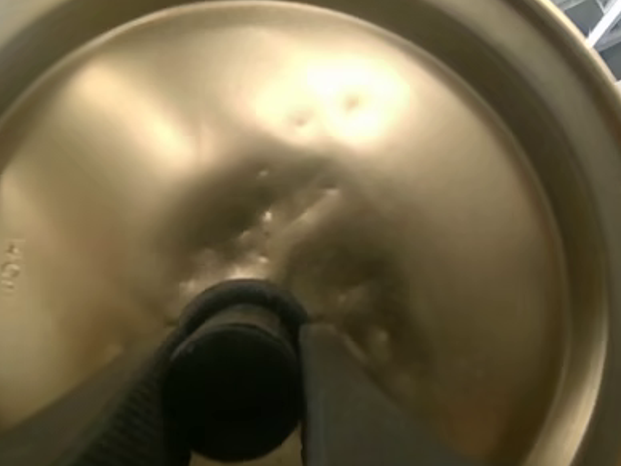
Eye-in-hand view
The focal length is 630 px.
(1) How far away from the viewer does point (354, 183) sit? Report lengths in meters. Digits only.
Solution: 0.146
(2) How much distance separates the camera from point (402, 377)? Report lengths in meters. Digits only.
Solution: 0.152
(3) Judge whether point (522, 309) lies more than 0.4 m away from the camera. Yes or no?
Solution: no
(4) So how far away from us is point (330, 226) in this picture? Report lengths in meters. Digits only.
Solution: 0.147
